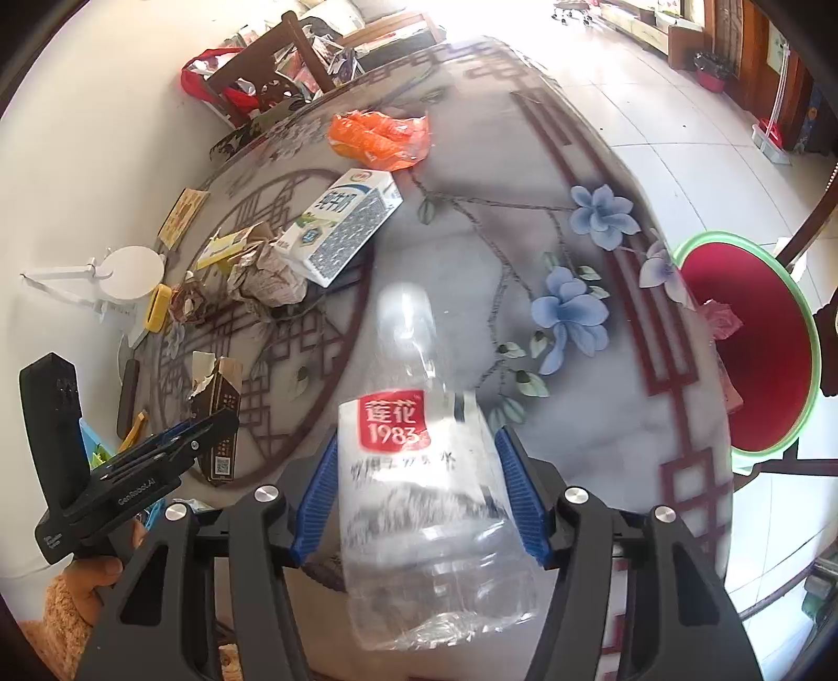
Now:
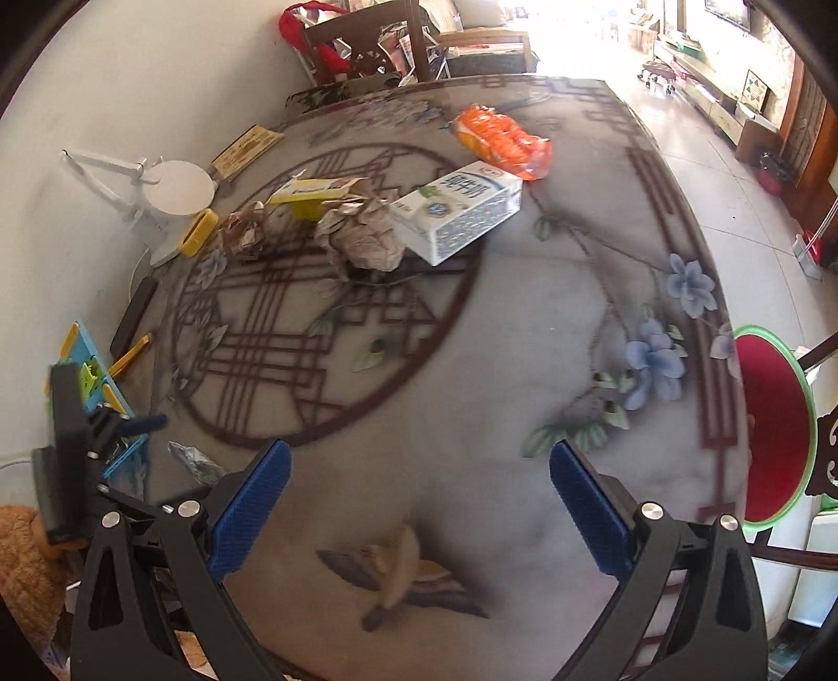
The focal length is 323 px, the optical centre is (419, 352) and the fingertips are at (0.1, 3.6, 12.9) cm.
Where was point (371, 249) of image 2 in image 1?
[275, 289]
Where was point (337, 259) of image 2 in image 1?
[254, 305]
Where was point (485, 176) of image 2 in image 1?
[355, 183]
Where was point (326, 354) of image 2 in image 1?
[267, 392]
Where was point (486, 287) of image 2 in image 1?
[380, 290]
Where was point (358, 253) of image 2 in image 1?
[266, 296]
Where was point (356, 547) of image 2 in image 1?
[326, 556]
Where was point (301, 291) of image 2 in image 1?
[241, 340]
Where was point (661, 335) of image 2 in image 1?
[571, 281]
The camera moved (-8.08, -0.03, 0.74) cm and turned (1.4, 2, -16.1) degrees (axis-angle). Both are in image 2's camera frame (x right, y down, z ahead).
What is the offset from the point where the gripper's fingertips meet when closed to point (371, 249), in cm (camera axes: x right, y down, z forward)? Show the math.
In image 1: (275, 289)
Lens distortion: too large to triangulate
Depth by eye ≈ 26.5 cm
Right of the camera ≈ -4.2 cm
Down from the camera ≈ -8.9 cm
From the fingertips = (right, down, depth) - fingertips = (-4.2, -8.9, 26.5) - (0.1, 3.6, 12.9) = (-4.3, -12.5, 13.6) cm
Is that point where the fingertips would close? no
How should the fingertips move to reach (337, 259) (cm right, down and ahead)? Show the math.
In image 1: (254, 305)
Lens distortion: too large to triangulate
Depth by eye ≈ 27.5 cm
Right of the camera ≈ -7.4 cm
Down from the camera ≈ -8.4 cm
From the fingertips = (right, down, depth) - fingertips = (-7.4, -8.4, 27.5) - (0.1, 3.6, 12.9) = (-7.5, -12.0, 14.6) cm
Is that point where the fingertips would close? no
